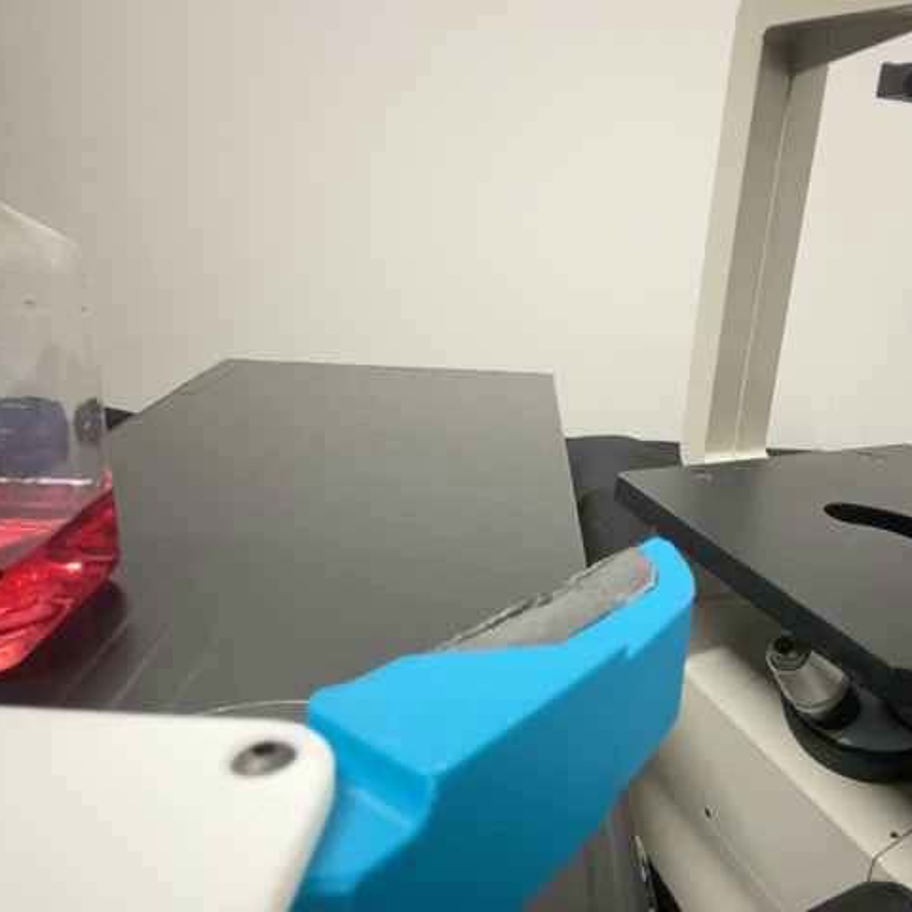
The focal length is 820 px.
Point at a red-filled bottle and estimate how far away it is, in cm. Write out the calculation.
Position in the image: (38, 508)
Opposite edges: (39, 225), (39, 643)
Apparent size = 643 - 225 = 418 px
Physical size ≈ 12.5 cm
Depth = focal length × physical size / apparent size = 820 × 12.5 / 418 = 24.5 cm
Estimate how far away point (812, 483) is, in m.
0.368
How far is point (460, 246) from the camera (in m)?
0.964
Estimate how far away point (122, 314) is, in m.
0.978
